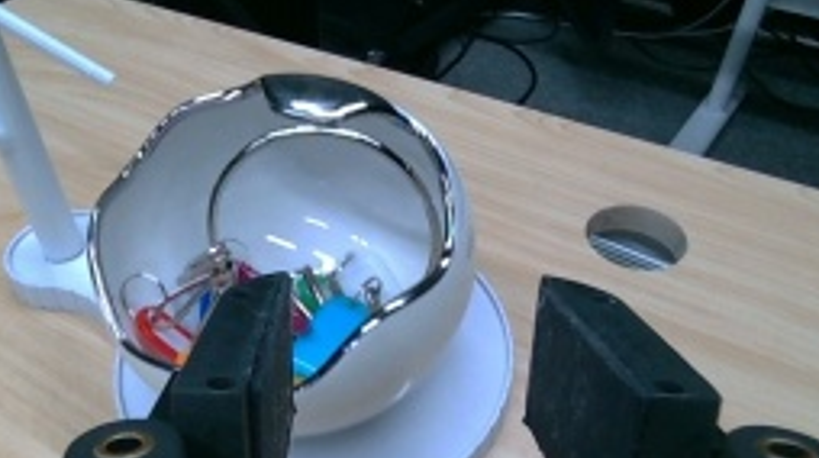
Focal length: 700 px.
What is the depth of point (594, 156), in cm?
40.3
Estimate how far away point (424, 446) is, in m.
0.261
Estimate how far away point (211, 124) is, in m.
0.268
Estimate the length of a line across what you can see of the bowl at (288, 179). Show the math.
True size ≈ 13.5 cm
Edge pixels: (111, 186), (465, 307)
Apparent size = sqrt((465 - 111)^2 + (307 - 186)^2) = 374 px
